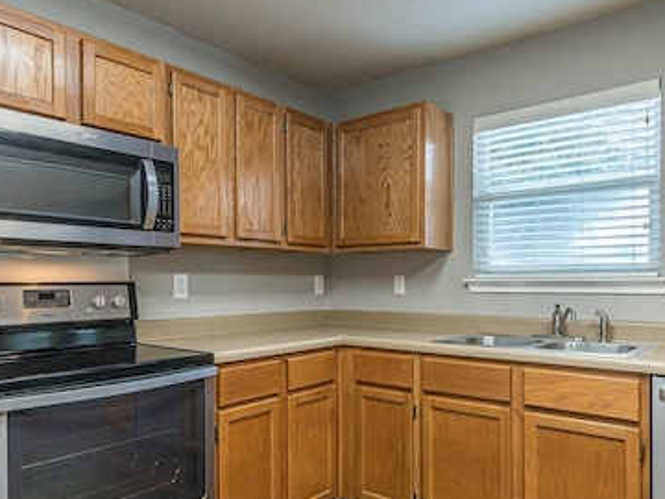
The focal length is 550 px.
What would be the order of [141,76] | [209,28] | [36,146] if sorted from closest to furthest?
[36,146], [141,76], [209,28]

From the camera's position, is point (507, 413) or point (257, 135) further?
point (257, 135)

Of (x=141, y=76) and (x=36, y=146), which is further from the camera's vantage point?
(x=141, y=76)

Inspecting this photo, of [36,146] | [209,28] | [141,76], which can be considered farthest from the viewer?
[209,28]

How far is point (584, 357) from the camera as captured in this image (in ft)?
6.85

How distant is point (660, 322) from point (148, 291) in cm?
243

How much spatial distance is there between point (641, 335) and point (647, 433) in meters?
0.69

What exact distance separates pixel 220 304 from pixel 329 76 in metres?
1.59

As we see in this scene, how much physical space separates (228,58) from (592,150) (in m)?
2.02

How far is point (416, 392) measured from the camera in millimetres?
2588

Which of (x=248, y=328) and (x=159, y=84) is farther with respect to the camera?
(x=248, y=328)

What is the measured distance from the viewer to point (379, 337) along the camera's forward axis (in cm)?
286

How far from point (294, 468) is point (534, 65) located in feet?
7.83

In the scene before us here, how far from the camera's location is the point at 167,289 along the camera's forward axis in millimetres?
2853

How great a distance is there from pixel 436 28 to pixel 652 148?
1196 millimetres

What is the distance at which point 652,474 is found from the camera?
1.93 metres

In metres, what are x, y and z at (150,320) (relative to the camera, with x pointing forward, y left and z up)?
(2.76, 0.90, -0.36)

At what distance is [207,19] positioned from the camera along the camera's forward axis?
9.25 feet

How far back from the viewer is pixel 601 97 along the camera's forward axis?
2.71 metres

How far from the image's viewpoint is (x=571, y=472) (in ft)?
6.91

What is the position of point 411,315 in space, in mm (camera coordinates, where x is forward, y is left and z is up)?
(3355, -482, -409)

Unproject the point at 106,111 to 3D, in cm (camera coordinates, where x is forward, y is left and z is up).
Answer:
(234, 92, 55)

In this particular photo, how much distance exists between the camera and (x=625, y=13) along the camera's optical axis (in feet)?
8.73
